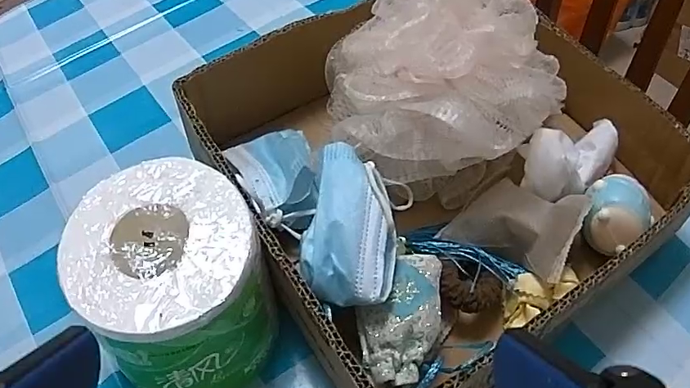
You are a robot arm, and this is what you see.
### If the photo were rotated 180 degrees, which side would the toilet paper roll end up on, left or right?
right

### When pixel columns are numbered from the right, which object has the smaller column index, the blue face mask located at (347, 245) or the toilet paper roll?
the blue face mask

